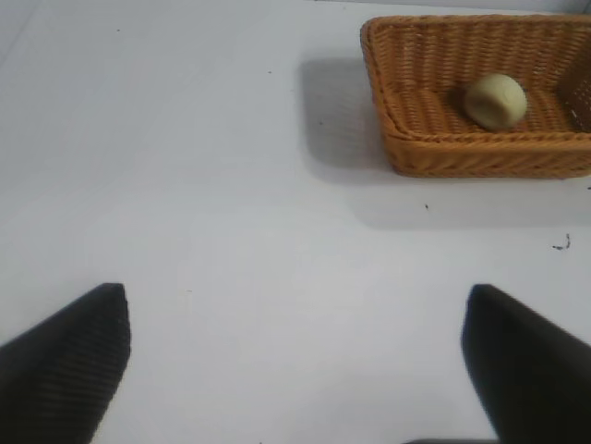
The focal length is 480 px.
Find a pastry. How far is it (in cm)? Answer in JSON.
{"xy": [495, 101], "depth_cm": 44.0}
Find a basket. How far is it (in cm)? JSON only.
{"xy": [435, 154], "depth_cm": 38.0}
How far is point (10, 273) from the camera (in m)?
0.367
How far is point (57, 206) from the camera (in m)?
0.404
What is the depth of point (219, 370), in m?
0.329
